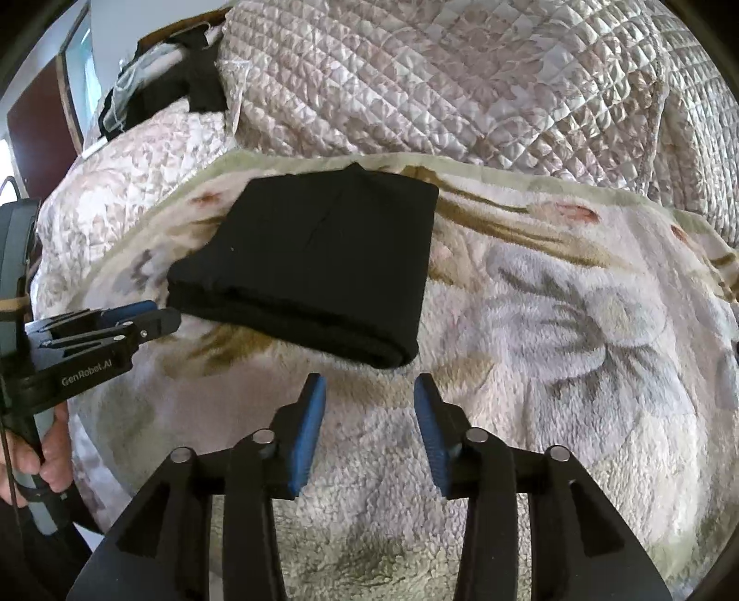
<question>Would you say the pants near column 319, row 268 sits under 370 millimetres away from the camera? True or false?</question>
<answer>true</answer>
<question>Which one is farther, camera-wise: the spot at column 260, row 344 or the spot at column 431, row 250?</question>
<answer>the spot at column 431, row 250</answer>
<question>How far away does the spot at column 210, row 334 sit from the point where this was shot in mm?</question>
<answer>179 millimetres</answer>
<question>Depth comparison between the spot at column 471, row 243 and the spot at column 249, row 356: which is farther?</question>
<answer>the spot at column 471, row 243</answer>
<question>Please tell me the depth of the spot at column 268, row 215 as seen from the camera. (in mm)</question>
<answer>221 millimetres</answer>
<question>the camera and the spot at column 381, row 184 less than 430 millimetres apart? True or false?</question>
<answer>true</answer>
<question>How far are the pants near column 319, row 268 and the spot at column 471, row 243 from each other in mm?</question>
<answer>131 millimetres</answer>
